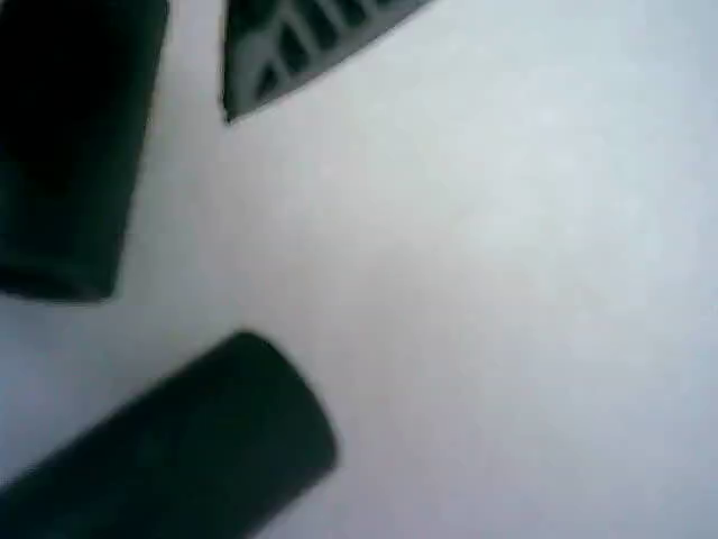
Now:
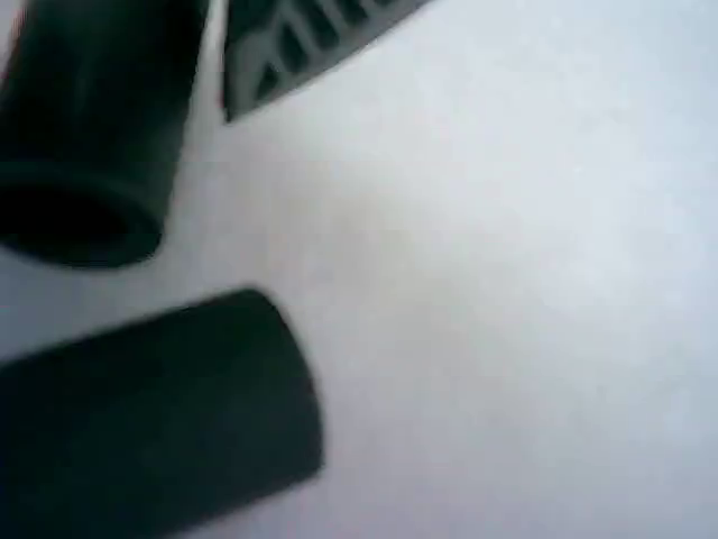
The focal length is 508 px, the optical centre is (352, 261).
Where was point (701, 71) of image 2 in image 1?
[667, 65]
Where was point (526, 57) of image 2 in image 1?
[502, 88]
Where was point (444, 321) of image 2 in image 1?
[485, 343]
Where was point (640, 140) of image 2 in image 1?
[628, 138]
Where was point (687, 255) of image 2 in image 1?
[714, 239]
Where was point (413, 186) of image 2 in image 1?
[428, 216]
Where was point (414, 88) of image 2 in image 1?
[412, 131]
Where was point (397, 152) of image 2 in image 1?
[408, 187]
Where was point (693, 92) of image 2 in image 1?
[666, 85]
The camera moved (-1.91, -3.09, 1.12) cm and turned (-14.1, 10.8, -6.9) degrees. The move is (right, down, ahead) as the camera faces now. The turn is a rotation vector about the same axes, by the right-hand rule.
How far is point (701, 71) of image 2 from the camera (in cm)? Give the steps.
In image 1: (667, 65)
Lens distortion: small
Corrected for the turn = (667, 65) rotated by (14.1, -10.8, 6.9) degrees = (604, -30)
Disparity in y = -30 - 71 = -101 px
Pixels from centre = -30 - 261 = -291 px
Depth = (focal length * move down - pixels from centre * move ahead) / disparity = (508 * (-3.09) - (-291) * 1.12) / (-101) = (-1569.72 - (-325.92)) / (-101) = -1243.8 / (-101) = 12.3 cm
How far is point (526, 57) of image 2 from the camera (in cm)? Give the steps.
In image 1: (502, 88)
Lens distortion: small
Corrected for the turn = (502, 88) rotated by (14.1, -10.8, 6.9) degrees = (442, -40)
Disparity in y = -40 - 57 = -97 px
Pixels from centre = -40 - 261 = -301 px
Depth = (focal length * move down - pixels from centre * move ahead) / disparity = (508 * (-3.09) - (-301) * 1.12) / (-97) = (-1569.72 - (-337.12)) / (-97) = -1232.6 / (-97) = 12.7 cm
